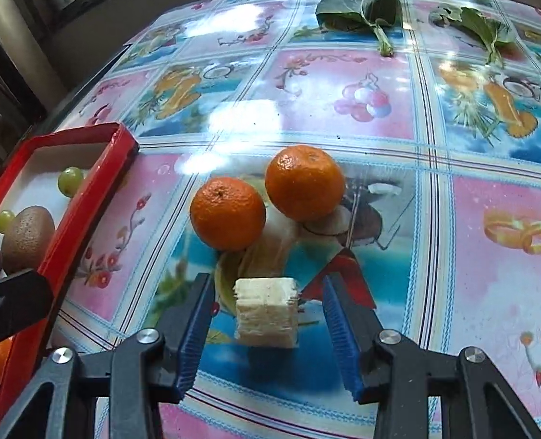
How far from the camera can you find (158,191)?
18.9cm

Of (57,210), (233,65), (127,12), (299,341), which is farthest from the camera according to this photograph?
(127,12)

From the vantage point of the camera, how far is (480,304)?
104mm

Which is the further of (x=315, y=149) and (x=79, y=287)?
(x=79, y=287)

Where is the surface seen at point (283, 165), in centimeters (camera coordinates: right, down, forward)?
(0.6, -2.4, 13.1)

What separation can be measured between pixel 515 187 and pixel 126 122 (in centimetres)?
32.4

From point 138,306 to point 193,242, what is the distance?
48 millimetres

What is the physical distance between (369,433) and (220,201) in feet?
0.387

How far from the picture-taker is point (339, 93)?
0.201 m

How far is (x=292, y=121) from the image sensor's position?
0.194 metres

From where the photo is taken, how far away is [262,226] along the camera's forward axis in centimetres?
13.9

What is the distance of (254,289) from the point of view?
0.363ft

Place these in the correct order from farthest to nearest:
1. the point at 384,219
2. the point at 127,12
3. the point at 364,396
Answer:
the point at 127,12
the point at 384,219
the point at 364,396

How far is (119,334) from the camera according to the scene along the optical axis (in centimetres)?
13.8

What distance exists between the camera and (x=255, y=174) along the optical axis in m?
0.175

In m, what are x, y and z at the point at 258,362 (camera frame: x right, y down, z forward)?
(-0.005, 0.062, 0.117)

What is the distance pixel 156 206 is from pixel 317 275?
0.370ft

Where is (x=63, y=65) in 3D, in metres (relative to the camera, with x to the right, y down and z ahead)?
(-1.332, -0.972, 1.359)

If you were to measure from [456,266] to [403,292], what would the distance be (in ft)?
0.097

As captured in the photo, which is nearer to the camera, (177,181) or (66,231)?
(66,231)

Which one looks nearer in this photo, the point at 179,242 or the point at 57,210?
the point at 179,242

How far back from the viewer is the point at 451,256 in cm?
12.0

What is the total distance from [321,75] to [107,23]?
1.573 meters
